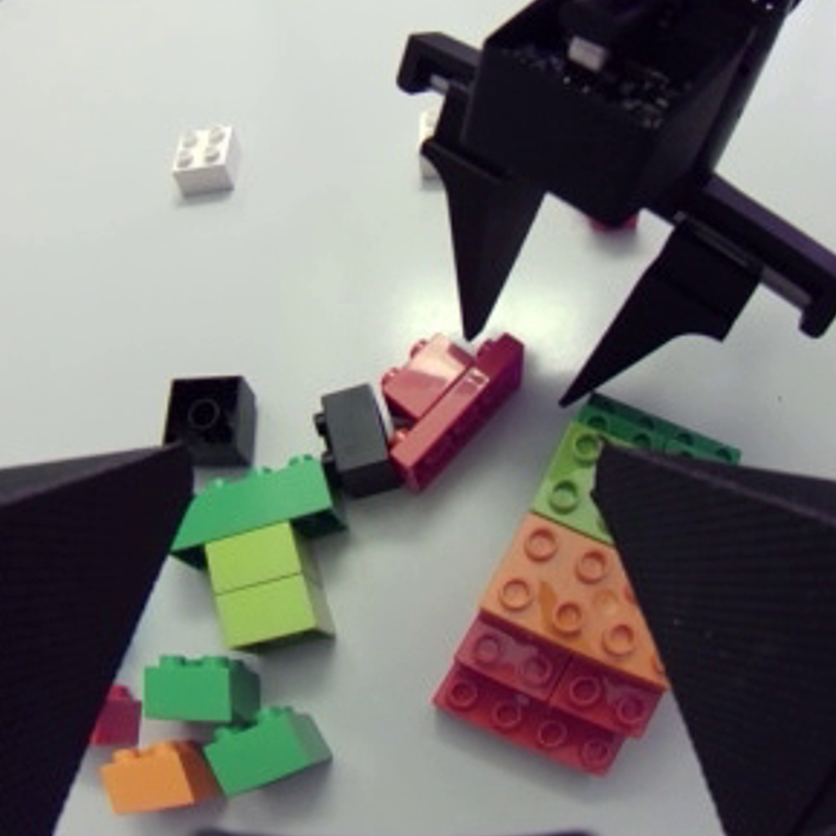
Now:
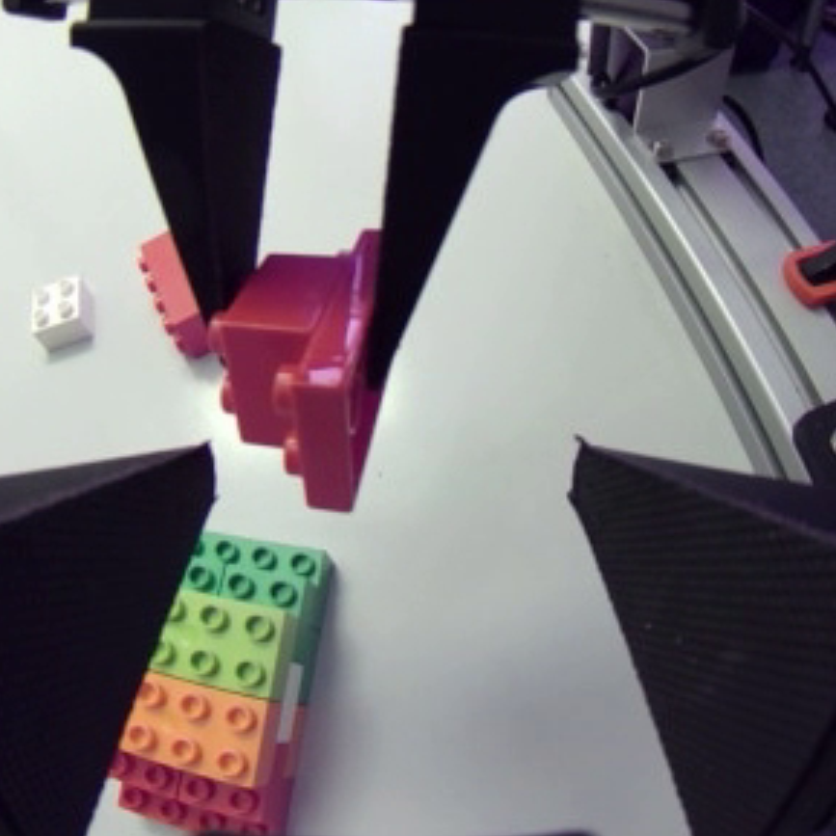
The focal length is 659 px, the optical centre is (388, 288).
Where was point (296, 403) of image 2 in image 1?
moved
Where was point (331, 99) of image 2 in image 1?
hidden
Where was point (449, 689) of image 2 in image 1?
hidden
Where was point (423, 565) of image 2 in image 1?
hidden
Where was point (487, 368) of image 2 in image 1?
out of view
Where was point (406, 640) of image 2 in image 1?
hidden
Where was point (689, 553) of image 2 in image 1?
on the gripper
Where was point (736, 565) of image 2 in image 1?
on the gripper
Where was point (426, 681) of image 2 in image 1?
hidden
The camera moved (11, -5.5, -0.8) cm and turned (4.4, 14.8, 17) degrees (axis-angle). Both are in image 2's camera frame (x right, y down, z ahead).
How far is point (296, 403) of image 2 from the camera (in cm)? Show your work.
In image 1: it moved, so can't triangulate
Estimated depth ≈ 11.1 cm
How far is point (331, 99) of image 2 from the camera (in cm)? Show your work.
In image 1: hidden, so can't triangulate
Estimated depth ≈ 44.6 cm
